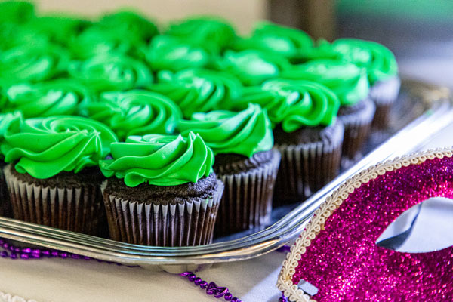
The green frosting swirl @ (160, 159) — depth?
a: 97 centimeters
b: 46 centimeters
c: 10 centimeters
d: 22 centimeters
b

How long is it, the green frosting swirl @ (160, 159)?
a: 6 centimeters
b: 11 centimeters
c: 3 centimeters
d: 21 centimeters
a

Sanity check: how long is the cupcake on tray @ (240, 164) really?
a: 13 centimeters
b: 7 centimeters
b

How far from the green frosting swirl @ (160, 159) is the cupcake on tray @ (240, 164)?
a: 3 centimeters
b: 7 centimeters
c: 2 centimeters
b

